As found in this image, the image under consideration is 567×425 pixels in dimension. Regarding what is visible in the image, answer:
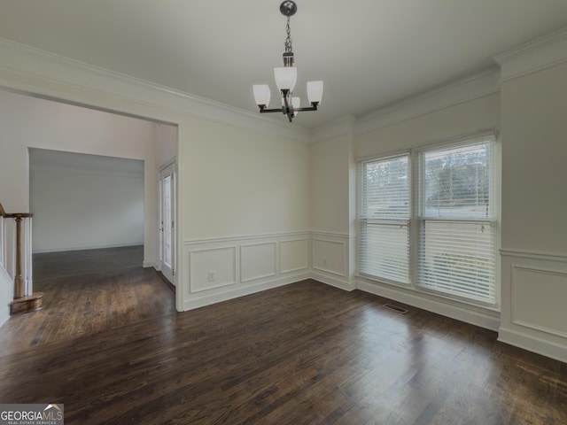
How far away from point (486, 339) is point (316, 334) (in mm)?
1725

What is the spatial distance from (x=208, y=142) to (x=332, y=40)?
2.08 m

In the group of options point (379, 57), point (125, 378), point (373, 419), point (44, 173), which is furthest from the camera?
point (44, 173)

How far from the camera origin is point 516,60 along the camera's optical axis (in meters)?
2.34

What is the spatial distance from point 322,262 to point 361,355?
2.29 metres

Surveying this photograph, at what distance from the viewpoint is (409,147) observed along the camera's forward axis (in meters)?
3.38

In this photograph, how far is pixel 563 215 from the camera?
211 cm

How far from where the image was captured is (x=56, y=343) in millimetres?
2436

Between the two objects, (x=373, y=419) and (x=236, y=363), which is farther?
(x=236, y=363)

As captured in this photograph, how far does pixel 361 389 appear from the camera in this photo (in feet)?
5.94

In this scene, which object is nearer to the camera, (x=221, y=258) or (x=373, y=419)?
(x=373, y=419)

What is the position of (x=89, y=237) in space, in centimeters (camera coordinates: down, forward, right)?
(89, 854, -686)

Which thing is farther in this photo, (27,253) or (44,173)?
(44,173)

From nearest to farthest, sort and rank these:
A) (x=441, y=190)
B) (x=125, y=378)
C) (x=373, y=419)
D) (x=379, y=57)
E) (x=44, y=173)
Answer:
(x=373, y=419)
(x=125, y=378)
(x=379, y=57)
(x=441, y=190)
(x=44, y=173)

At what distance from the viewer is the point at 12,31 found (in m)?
2.05

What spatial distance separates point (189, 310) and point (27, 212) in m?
3.58

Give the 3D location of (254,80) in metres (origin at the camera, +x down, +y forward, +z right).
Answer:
(-1.55, 2.82, -0.34)

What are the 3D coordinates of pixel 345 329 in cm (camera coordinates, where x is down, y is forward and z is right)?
(132, 271, 70)

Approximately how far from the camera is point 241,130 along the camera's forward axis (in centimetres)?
380

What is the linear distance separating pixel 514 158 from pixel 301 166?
2.96 m

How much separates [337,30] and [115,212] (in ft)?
32.3

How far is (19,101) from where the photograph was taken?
427 cm

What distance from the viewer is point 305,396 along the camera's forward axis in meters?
1.74
